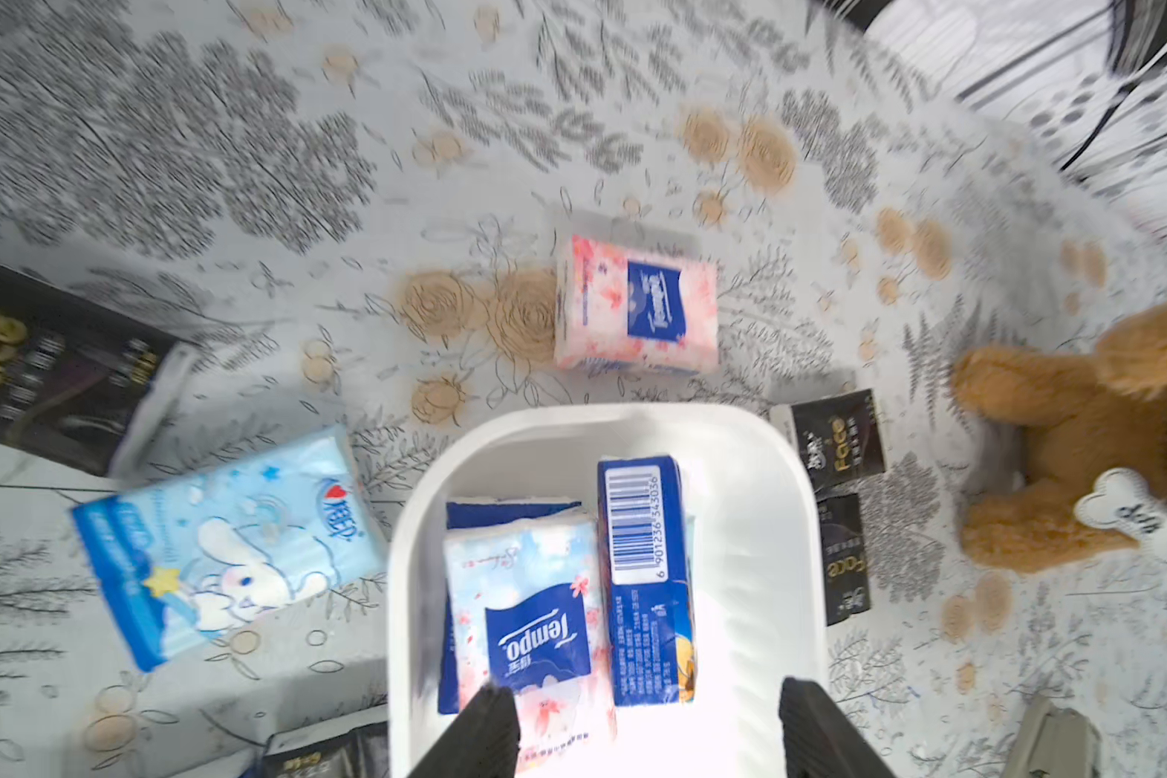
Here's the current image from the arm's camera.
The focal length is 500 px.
Query: Width across the light blue cartoon packet, please.
A: 2.2 centimetres
B: 9.9 centimetres
C: 4.6 centimetres
Result: C
Query: how far away is the light blue cartoon packet from the camera in this shot
A: 7.4 centimetres
B: 33.7 centimetres
C: 15.8 centimetres
Result: C
